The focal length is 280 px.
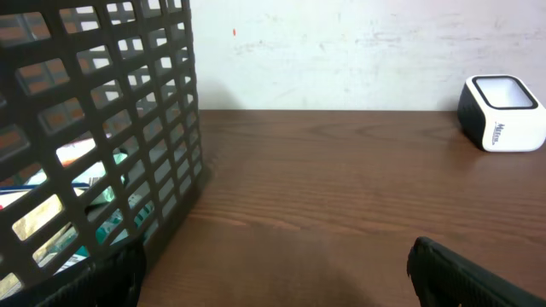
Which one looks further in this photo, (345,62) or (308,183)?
(345,62)

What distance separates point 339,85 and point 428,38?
0.179 m

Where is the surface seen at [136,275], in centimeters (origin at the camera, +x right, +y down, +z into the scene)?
(-4.8, 4.2, 9.5)

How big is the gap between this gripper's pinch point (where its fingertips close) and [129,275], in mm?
47

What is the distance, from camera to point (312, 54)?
55.2cm

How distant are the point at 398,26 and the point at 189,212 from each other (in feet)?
1.567

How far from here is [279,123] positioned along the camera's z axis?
56.0 centimetres

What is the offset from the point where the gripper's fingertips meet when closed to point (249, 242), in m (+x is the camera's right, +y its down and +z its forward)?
(-0.028, 0.065, 0.213)

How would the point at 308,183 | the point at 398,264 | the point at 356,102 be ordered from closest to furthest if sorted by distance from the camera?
the point at 398,264
the point at 308,183
the point at 356,102

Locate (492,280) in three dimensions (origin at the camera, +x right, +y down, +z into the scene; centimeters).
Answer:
(5.1, 3.0, 6.4)

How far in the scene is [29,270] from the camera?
0.494 ft

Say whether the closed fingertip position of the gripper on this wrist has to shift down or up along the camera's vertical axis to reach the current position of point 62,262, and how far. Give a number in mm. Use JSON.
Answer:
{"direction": "down", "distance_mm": 34}

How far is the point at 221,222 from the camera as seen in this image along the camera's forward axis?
1.103ft

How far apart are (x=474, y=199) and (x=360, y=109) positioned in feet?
0.987

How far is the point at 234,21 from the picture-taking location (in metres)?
0.548

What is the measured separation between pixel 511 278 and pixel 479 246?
0.037 m

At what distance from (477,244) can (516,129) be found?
0.225 meters

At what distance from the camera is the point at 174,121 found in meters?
0.275

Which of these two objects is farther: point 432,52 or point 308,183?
point 432,52

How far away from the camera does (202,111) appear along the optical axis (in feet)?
2.122

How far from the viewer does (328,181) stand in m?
0.392

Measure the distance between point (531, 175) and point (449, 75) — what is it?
0.237 metres

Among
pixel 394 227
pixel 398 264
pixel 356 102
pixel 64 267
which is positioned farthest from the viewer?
pixel 356 102

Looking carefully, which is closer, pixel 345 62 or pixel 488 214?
pixel 488 214

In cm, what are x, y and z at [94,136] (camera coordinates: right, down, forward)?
(-11.8, -1.1, 17.9)

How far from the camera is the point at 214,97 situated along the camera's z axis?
0.640 meters

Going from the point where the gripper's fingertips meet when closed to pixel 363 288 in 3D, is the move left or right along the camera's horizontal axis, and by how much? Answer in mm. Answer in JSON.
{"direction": "right", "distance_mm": 83}
